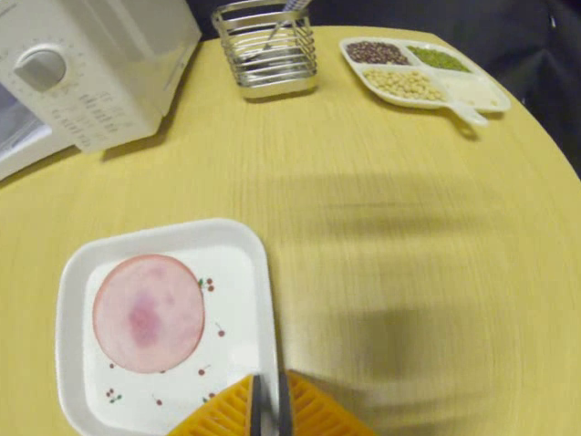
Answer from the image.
(1) Could you check which is nearer to the camera, pixel (x=300, y=149) or pixel (x=316, y=256)? Reply in plain English.
Solution: Between pixel (x=300, y=149) and pixel (x=316, y=256), the one closer to the camera is pixel (x=316, y=256).
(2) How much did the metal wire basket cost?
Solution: I can't tell its price from the photo.
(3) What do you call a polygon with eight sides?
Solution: An octagon.
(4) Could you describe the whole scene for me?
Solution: A light wood-look table holds a white square tray with a cherry pattern and a round pink slice, which looks like ham, on it. Toward the back are a metal wire basket with a utensil in it, a divided white dish of beans or grains, and part of a white appliance with a dial. Orange gripper fingers reach in at the bottom, by the edge of the tray.
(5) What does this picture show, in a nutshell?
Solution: It shows an orange gripper at the edge of a white tray holding a round pink slice, on a table with a wire basket, a divided dish and a white appliance.
(6) If I'm looking through this camera, how far away is the round wooden table near (x=448, y=250)? Report lengths in cm. No need to be exact. Reply in plain English.
Solution: In camera coordinates, the round wooden table near (x=448, y=250) has a depth of 16 cm.
